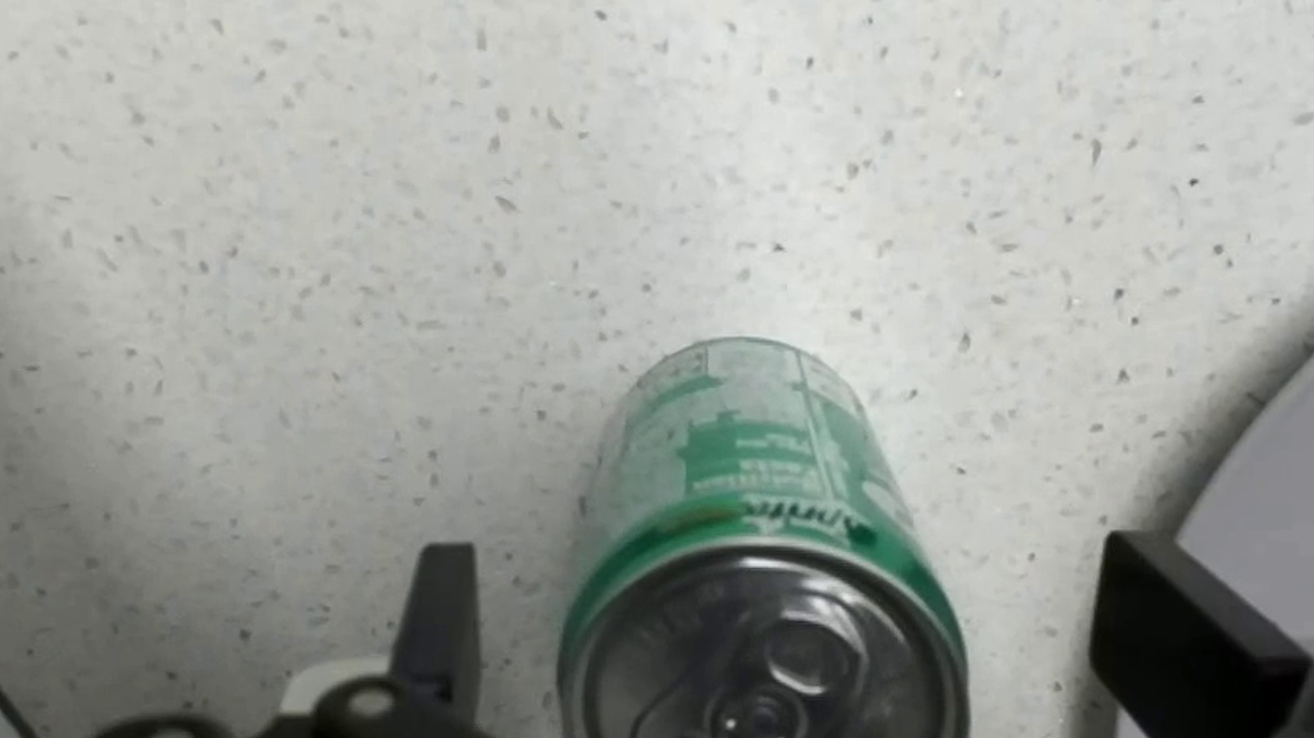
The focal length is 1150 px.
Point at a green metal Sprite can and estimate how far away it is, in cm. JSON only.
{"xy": [759, 637], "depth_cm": 15.0}
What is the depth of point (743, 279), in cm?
23.8
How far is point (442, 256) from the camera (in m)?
0.242
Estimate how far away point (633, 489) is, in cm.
17.5
